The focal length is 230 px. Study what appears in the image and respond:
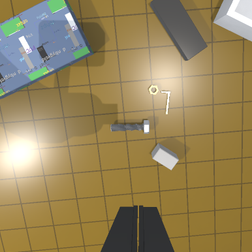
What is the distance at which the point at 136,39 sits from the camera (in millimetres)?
322

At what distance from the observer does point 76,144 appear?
1.196 ft

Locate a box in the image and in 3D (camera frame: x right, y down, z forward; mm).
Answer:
(26, 48), at (-129, -102, 301)

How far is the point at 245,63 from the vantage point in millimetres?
323

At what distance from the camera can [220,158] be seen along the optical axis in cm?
36.2

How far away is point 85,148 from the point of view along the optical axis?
14.40 inches

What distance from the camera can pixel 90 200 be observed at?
38.8 centimetres

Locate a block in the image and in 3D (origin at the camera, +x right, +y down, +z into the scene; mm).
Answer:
[165,156], at (58, 45, 337)

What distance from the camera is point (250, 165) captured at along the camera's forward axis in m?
0.362

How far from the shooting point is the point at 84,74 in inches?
13.28

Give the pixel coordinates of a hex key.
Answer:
(167, 100)

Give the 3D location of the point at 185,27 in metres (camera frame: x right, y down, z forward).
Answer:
(0.080, -0.135, 0.298)

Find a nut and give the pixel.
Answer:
[153, 93]

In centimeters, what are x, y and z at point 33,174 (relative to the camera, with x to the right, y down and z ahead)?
(-14.9, 7.8, 38.0)

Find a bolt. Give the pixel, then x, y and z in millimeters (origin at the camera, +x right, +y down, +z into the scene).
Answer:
(132, 127), at (10, 1, 340)
